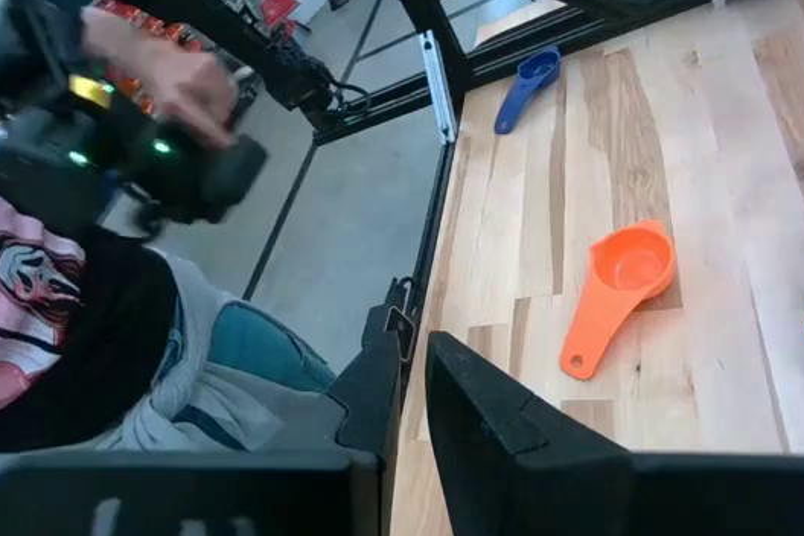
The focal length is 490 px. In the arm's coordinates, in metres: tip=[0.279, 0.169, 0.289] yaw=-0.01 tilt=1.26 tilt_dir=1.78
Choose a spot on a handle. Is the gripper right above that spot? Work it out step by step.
Handle: pixel (606, 305)
Where the gripper would land: below the picture
Gap right in the picture ≈ 0.040 m
Gap up in the picture ≈ 0.197 m
Picture right, in the arm's axes = (cos(yaw), sin(yaw)) = (cos(-0.01), sin(-0.01)) = (1.000, -0.010)
Picture up, in the arm's axes = (-sin(yaw), cos(yaw)) = (0.010, 1.000)
Move = gap right × picture right + gap up × picture up = 0.040 × (1.000, -0.010) + 0.197 × (0.010, 1.000) = (0.042, 0.197) m
Goal = tip + move = (0.279, 0.169) + (0.042, 0.197) = (0.321, 0.366) m
Distance to move = √(0.042² + 0.197²) = 0.201 m
Lined up (within 0.02 m)? 0.201 ≥ 0.02, so no
